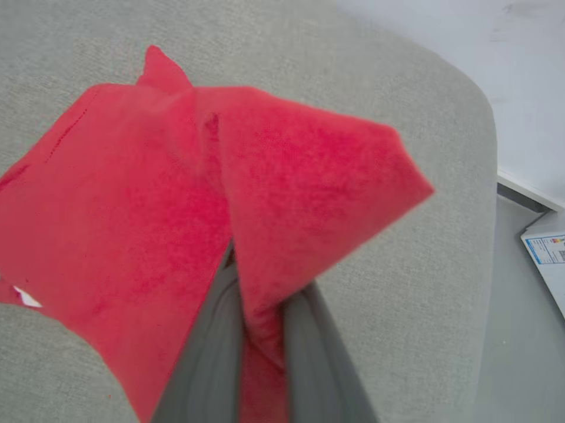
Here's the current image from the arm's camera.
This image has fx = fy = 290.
Please report the distance between the lens and the point at (431, 361). (Unit: m) Roughly is fine. 0.24 m
Compute the depth of the point at (46, 277) in camera coordinates. (Unit: m) Roughly is fine. 0.16 m
Depth check: which is nearer the camera, the point at (537, 83) or the point at (80, 305)? the point at (80, 305)
please estimate depth for the point at (118, 25)
(Unit: m) Roughly is fine. 0.22 m
Can you estimate how far the point at (76, 17) is from the point at (80, 305)? (Unit: m) Roughly is fine. 0.22 m
